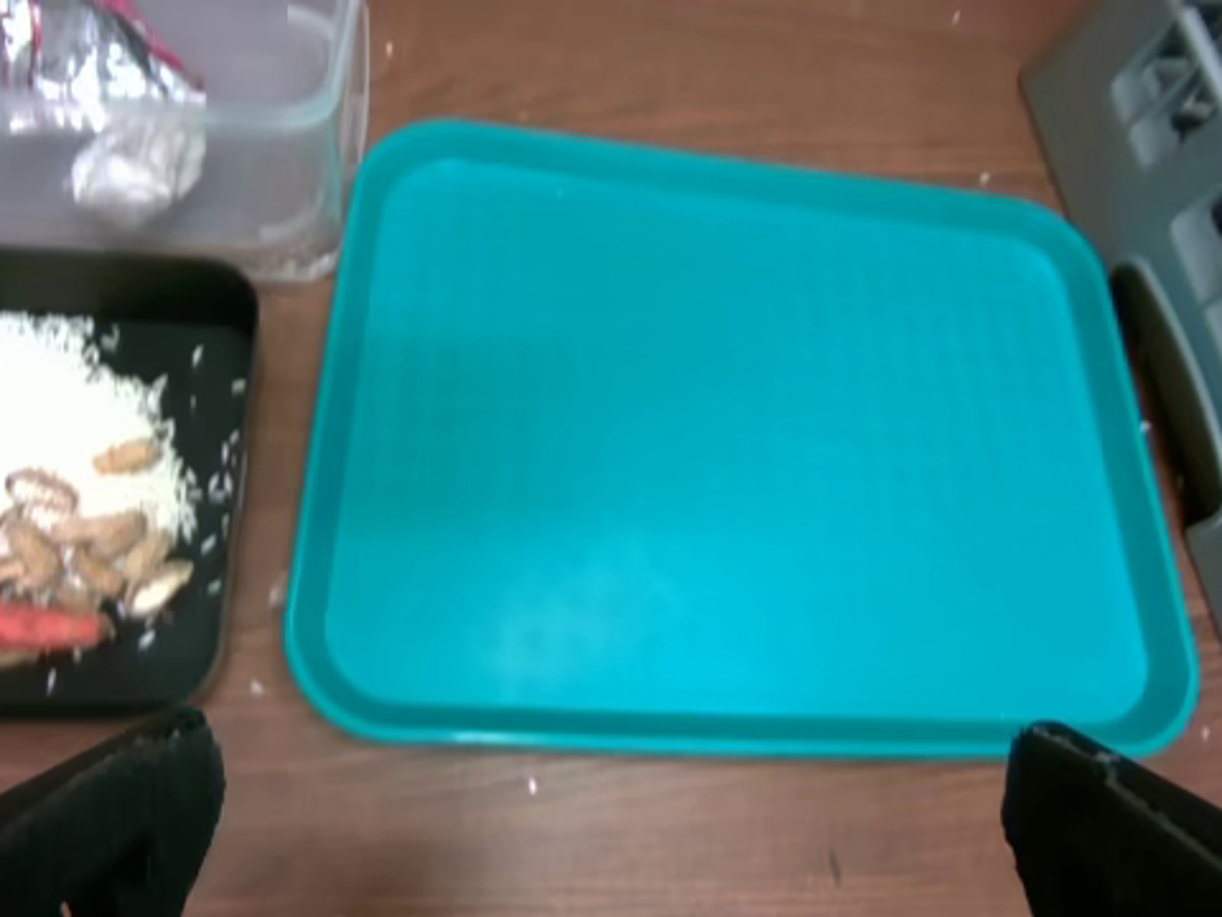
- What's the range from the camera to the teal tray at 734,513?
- Its depth is about 0.387 m.
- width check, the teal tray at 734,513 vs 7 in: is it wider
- yes
